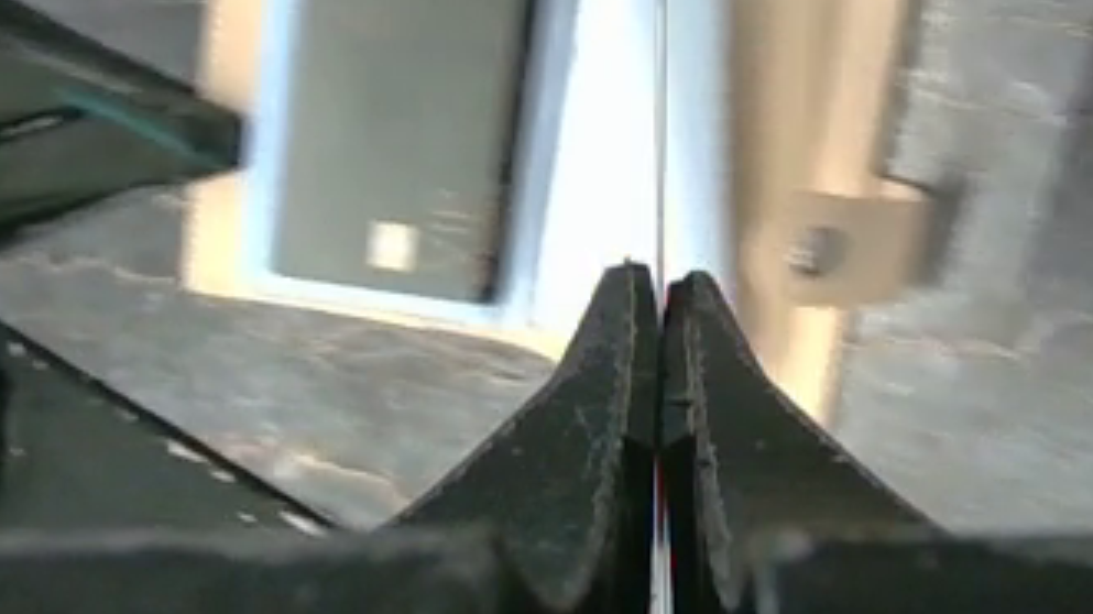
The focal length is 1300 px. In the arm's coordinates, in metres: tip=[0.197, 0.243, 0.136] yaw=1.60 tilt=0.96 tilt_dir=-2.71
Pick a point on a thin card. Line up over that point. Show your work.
Thin card: pixel (662, 64)
Going straight down, the gripper lands at: (968, 215)
Gap right in the picture ≈ -0.062 m
Gap up in the picture ≈ 0.031 m
Picture right, in the arm's axes = (cos(yaw), sin(yaw)) = (cos(1.60), sin(1.60)) = (-0.029, 1.000)
Picture up, in the arm's axes = (-sin(yaw), cos(yaw)) = (-1.000, -0.029)
Move = gap right × picture right + gap up × picture up = -0.062 × (-0.029, 1.000) + 0.031 × (-1.000, -0.029) = (-0.029, -0.063) m
Target = tip + move = (0.197, 0.243) + (-0.029, -0.063) = (0.168, 0.180) m
Distance to move = √((-0.029)² + (-0.063)²) = 0.069 m
Lined up already (within 0.02 m)? 0.069 ≥ 0.02, so no
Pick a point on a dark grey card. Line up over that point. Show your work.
Dark grey card: pixel (404, 146)
Going straight down, the gripper lands at: (968, 215)
Gap right in the picture ≈ -0.121 m
Gap up in the picture ≈ 0.014 m
Picture right, in the arm's axes = (cos(yaw), sin(yaw)) = (cos(1.60), sin(1.60)) = (-0.029, 1.000)
Picture up, in the arm's axes = (-sin(yaw), cos(yaw)) = (-1.000, -0.029)
Move = gap right × picture right + gap up × picture up = -0.121 × (-0.029, 1.000) + 0.014 × (-1.000, -0.029) = (-0.010, -0.121) m
Target = tip + move = (0.197, 0.243) + (-0.010, -0.121) = (0.187, 0.122) m
Distance to move = √((-0.010)² + (-0.121)²) = 0.121 m
Lined up already (within 0.02 m)? 0.121 ≥ 0.02, so no
